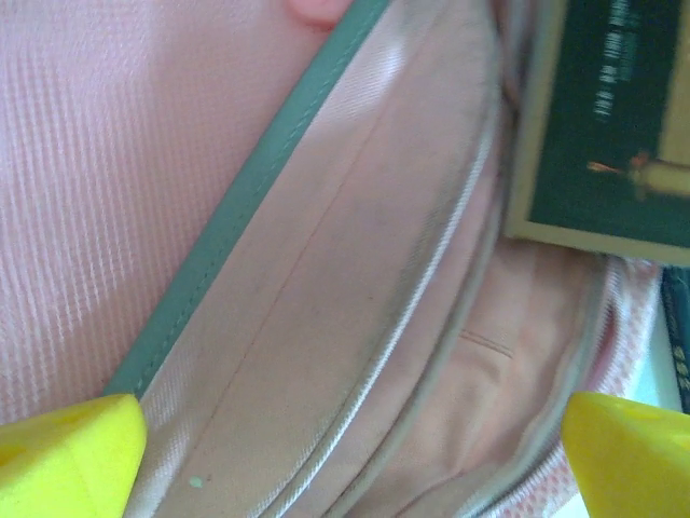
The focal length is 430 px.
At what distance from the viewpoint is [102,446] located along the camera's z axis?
0.081m

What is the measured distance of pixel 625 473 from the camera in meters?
0.074

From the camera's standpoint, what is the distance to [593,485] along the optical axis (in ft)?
0.273

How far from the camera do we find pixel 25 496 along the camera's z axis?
2.45 inches

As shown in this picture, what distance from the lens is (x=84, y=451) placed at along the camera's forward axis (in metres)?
0.075

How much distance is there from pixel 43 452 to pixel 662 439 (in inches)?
3.95

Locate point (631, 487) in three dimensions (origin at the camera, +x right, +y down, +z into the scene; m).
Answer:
(0.049, 0.040, 0.073)

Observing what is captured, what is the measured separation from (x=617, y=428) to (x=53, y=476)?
0.317 feet

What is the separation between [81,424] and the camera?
3.02 inches

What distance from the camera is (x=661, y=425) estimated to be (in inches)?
2.87

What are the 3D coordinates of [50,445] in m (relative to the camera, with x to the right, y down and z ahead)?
(-0.049, 0.031, 0.069)

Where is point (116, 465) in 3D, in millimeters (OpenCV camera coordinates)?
(-46, 42, 85)

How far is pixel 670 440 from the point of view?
0.068 metres

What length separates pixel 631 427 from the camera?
0.240ft
